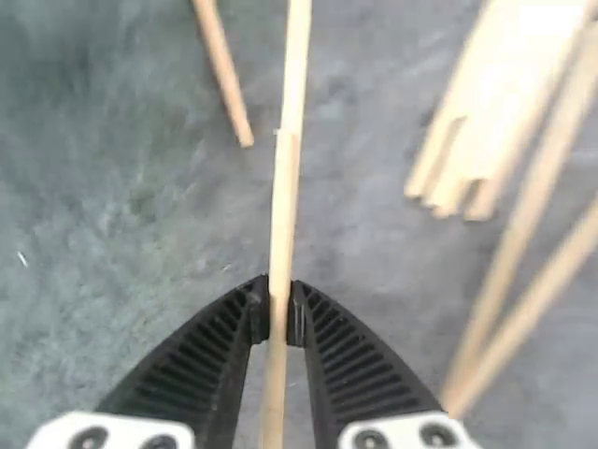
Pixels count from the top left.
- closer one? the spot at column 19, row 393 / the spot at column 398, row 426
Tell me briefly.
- The spot at column 398, row 426 is nearer.
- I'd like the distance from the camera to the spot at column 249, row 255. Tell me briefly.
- It's roughly 0.148 m from the lens.
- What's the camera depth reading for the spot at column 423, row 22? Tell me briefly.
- Around 0.141 m.
